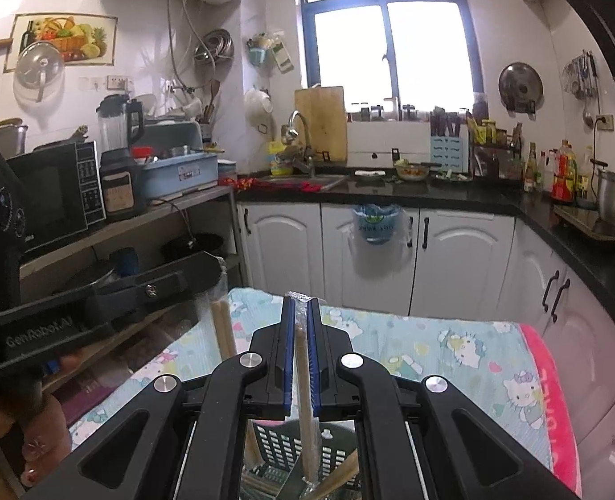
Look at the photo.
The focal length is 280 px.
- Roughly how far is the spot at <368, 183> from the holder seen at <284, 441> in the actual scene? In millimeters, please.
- I get 1175 millimeters.
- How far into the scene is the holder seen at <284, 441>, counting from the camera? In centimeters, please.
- Close to 23.8 centimeters.
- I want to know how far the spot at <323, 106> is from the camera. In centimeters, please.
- It's roughly 145.6 centimeters from the lens.
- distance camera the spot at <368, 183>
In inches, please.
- It's 49.0 inches away.
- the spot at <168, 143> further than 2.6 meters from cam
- no
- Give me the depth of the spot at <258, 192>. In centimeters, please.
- Close to 121.8 centimeters.
